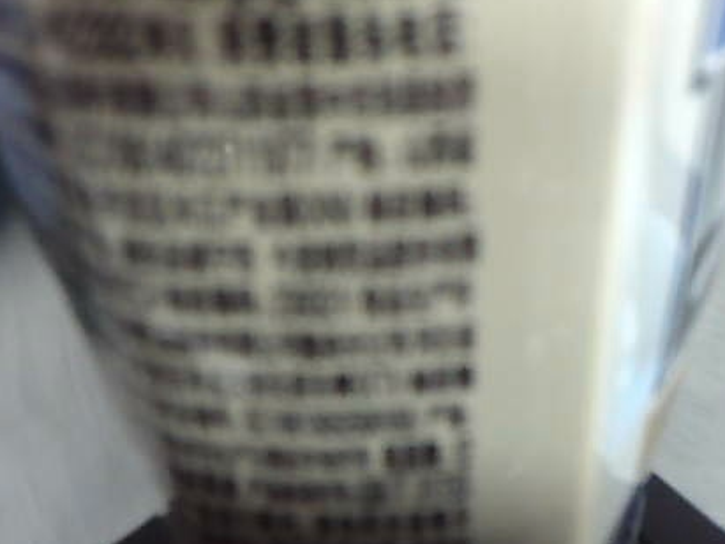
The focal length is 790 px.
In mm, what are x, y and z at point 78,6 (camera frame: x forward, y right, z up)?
(49, -17, 16)

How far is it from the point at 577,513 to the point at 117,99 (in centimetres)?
4.7

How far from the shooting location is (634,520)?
0.275 feet

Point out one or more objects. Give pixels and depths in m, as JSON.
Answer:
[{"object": "label", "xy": [320, 225], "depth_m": 0.053}]

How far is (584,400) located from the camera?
61 mm

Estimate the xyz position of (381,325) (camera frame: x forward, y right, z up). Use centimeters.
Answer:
(5.5, 0.1, -0.4)

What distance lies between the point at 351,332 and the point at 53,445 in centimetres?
19.5

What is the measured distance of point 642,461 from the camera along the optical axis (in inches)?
3.11

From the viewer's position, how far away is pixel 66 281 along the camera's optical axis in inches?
2.52

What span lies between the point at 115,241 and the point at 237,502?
0.074 ft

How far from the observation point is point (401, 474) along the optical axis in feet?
0.194

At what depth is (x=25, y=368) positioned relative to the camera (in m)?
0.229

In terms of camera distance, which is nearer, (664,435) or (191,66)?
(191,66)

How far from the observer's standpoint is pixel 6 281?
23.3 centimetres

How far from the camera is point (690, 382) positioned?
231 mm
